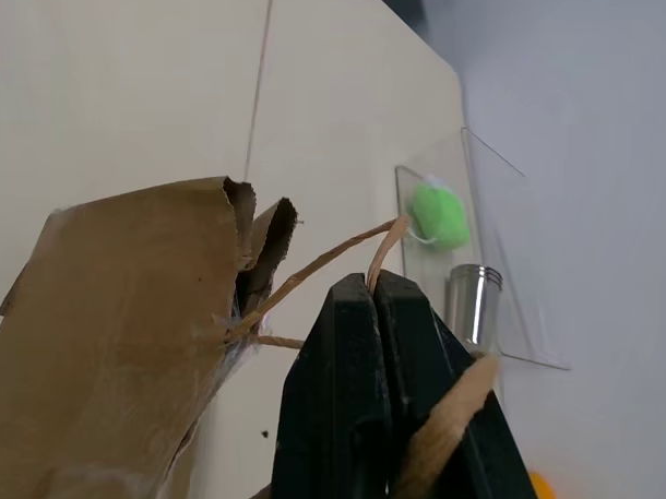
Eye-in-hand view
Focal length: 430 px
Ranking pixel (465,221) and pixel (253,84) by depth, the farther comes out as pixel (465,221).
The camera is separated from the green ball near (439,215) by 47.5 cm.
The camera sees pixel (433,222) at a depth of 47.0 cm.
